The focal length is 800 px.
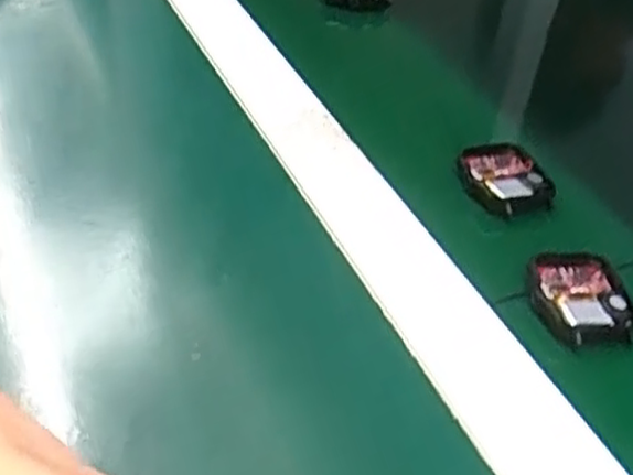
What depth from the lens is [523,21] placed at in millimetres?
887

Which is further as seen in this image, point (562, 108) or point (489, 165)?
point (562, 108)

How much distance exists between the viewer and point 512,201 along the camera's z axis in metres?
0.369

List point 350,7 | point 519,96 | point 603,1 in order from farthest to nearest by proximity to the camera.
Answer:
point 603,1 → point 519,96 → point 350,7

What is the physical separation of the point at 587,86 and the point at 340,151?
41.48 inches

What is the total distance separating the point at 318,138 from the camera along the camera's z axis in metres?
0.410

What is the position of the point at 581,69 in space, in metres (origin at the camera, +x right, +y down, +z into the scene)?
(0.425, -0.269, 1.285)

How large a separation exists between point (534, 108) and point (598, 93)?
13.3 cm

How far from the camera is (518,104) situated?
96.1 cm

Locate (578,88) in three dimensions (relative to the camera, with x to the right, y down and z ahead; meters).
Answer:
(0.436, -0.248, 1.337)

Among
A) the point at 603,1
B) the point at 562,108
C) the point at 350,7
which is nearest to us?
the point at 350,7

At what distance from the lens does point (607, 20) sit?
118.8 cm

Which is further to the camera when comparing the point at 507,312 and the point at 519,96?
the point at 519,96

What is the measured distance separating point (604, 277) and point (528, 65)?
2.088ft

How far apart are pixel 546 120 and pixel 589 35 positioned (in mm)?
205

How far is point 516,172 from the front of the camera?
0.390 m

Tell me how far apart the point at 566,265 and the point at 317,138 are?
0.465ft

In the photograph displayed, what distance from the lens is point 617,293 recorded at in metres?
0.327

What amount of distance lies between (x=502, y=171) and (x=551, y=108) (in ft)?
3.376

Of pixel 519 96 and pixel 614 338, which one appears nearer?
pixel 614 338

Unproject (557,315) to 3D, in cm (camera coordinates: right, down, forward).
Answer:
(9.4, 3.1, 31.4)

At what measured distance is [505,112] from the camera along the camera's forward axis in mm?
970

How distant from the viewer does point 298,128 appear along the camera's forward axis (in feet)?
1.353
